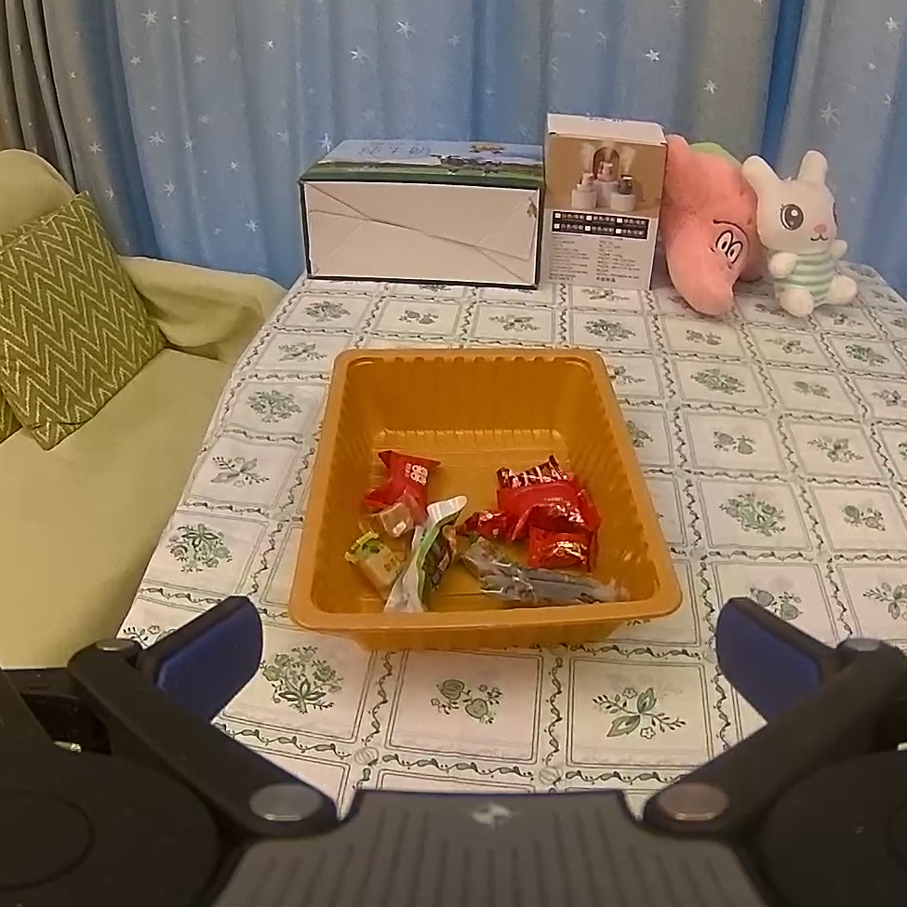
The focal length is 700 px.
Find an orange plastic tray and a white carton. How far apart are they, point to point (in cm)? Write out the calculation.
Orange plastic tray: at (470, 378), depth ≈ 56.7 cm
White carton: at (419, 224), depth ≈ 76.1 cm
Offset in the image plane ≈ 20.2 cm
Depth offset = 76.1 − 56.7 = 19.4 cm
Distance = √(offset in the image plane² + depth offset²) = √(20.2² + 19.4²) = 28.0 cm
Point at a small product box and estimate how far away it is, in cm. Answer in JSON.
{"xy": [601, 206], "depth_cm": 75.3}
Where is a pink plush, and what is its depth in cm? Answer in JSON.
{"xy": [708, 238], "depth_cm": 76.4}
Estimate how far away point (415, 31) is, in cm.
95.5
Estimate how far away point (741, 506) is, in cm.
52.3
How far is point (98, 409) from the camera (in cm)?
114.5
